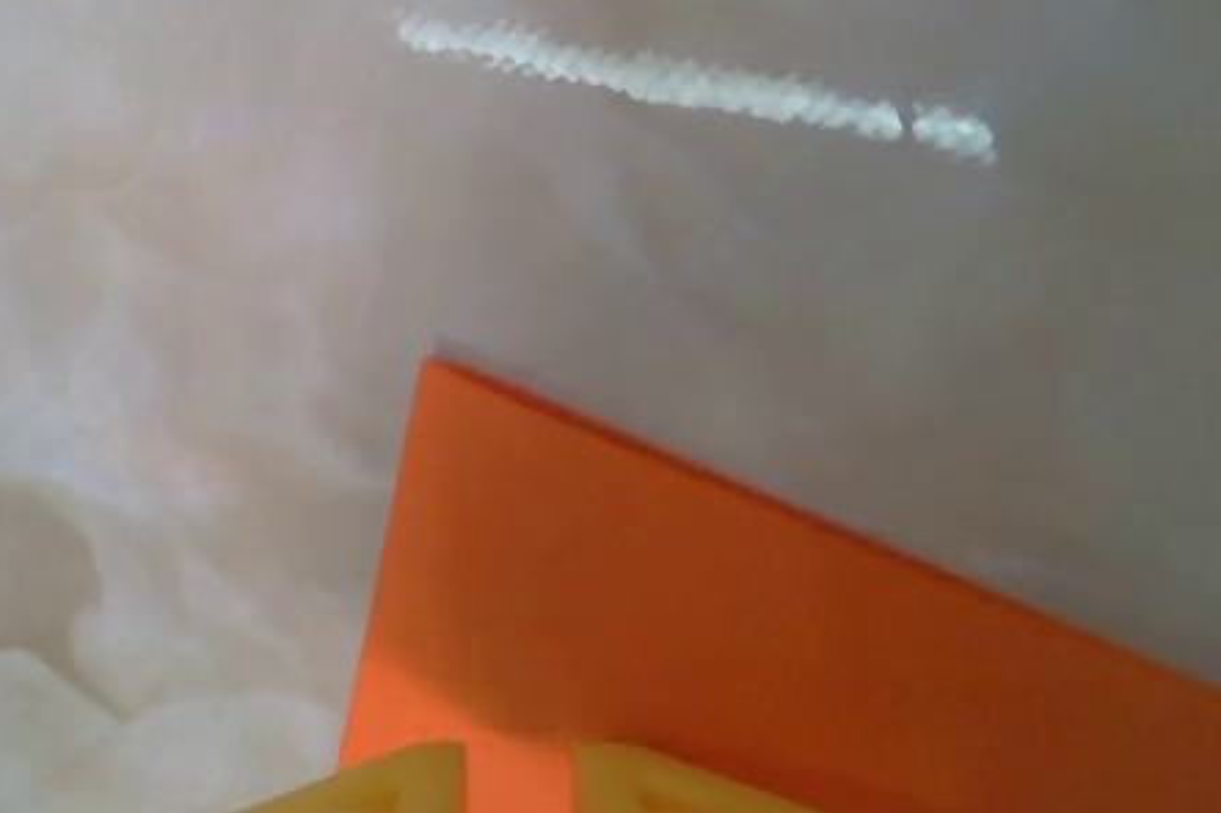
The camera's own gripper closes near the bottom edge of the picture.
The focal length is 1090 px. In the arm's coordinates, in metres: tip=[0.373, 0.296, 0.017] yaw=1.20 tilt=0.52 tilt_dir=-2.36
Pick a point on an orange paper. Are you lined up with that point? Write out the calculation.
Orange paper: at (580, 585)
Going straight down, the gripper lands at: (554, 756)
Offset right in the picture ≈ 0.003 m
Offset up in the picture ≈ 0.018 m
Picture right, in the arm's axes = (cos(yaw), sin(yaw)) = (cos(1.20), sin(1.20)) = (0.362, 0.932)
Picture up, in the arm's axes = (-sin(yaw), cos(yaw)) = (-0.932, 0.362)
Move = offset right × picture right + offset up × picture up = 0.003 × (0.362, 0.932) + 0.018 × (-0.932, 0.362) = (-0.016, 0.009) m
Target = tip + move = (0.373, 0.296) + (-0.016, 0.009) = (0.357, 0.305) m
Length of the move = √((-0.016)² + 0.009²) = 0.018 m
Lined up (within 0.02 m)? 0.018 < 0.02, so yes
